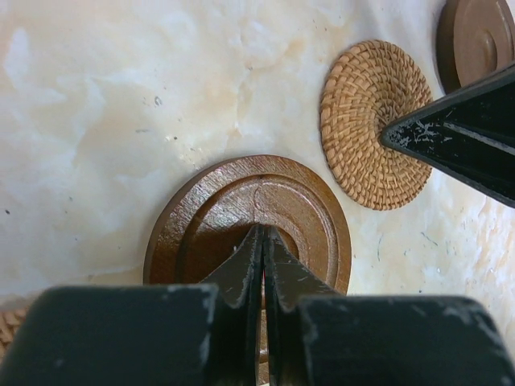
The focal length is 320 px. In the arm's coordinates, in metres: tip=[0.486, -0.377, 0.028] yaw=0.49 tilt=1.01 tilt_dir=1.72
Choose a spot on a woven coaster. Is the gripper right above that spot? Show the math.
Woven coaster: pixel (376, 84)
Spot straight below the gripper: (255, 232)
Gap right in the image ≈ 0.079 m
Gap up in the image ≈ 0.088 m
Image right, in the arm's axes = (cos(yaw), sin(yaw)) = (cos(0.49), sin(0.49)) = (0.882, 0.471)
Image up, in the arm's axes = (-sin(yaw), cos(yaw)) = (-0.471, 0.882)
Move = gap right · image right + gap up · image up = 0.079 · (0.882, 0.471) + 0.088 · (-0.471, 0.882) = (0.028, 0.115) m
Target = tip + move = (0.486, -0.377) + (0.028, 0.115) = (0.514, -0.262) m
Distance to move = √(0.028² + 0.115²) = 0.118 m
Lined up (within 0.02 m)? 0.118 ≥ 0.02, so no
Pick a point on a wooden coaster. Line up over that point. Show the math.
Wooden coaster: pixel (206, 220)
Spot straight below the gripper: (255, 232)
Gap right in the image ≈ -0.028 m
Gap up in the image ≈ 0.007 m
Image right, in the arm's axes = (cos(yaw), sin(yaw)) = (cos(0.49), sin(0.49)) = (0.882, 0.471)
Image up, in the arm's axes = (-sin(yaw), cos(yaw)) = (-0.471, 0.882)
Move = gap right · image right + gap up · image up = -0.028 · (0.882, 0.471) + 0.007 · (-0.471, 0.882) = (-0.028, -0.007) m
Target = tip + move = (0.486, -0.377) + (-0.028, -0.007) = (0.458, -0.384) m
Distance to move = √((-0.028)² + (-0.007)²) = 0.029 m
Lined up before the move (within 0.02 m)? 0.029 ≥ 0.02, so no
